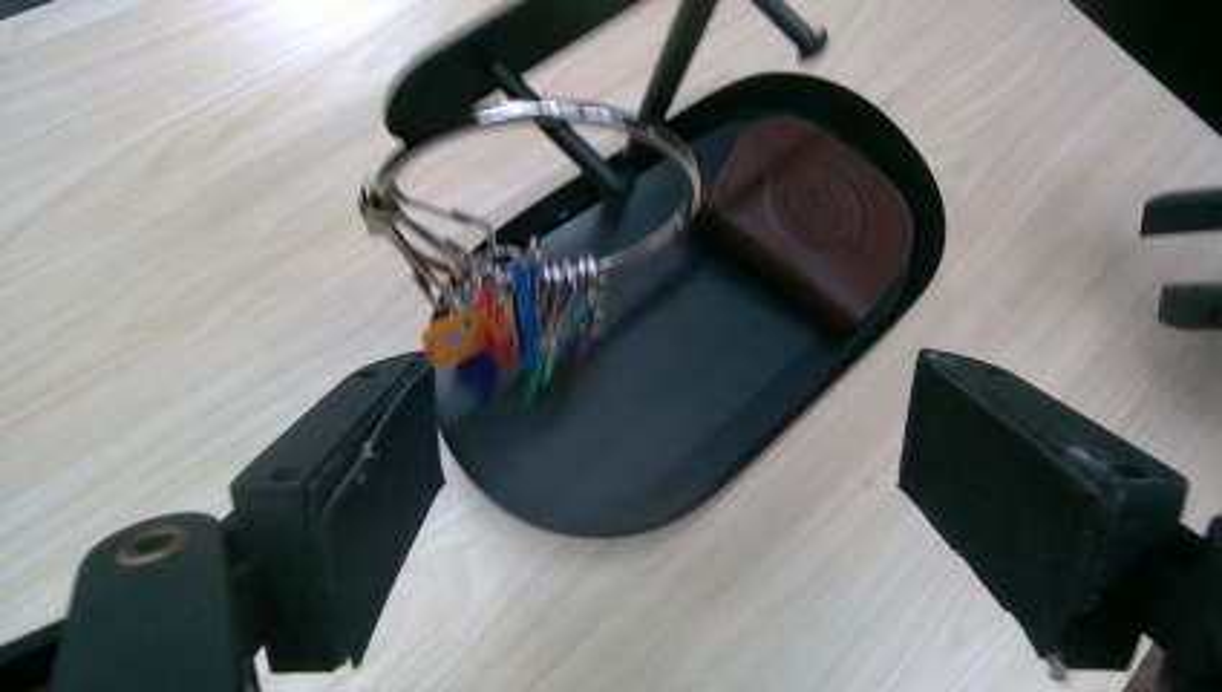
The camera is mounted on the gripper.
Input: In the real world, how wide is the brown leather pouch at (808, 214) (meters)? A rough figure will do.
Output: Probably around 0.10 m.
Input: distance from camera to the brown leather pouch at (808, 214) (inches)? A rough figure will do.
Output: Around 12 in.
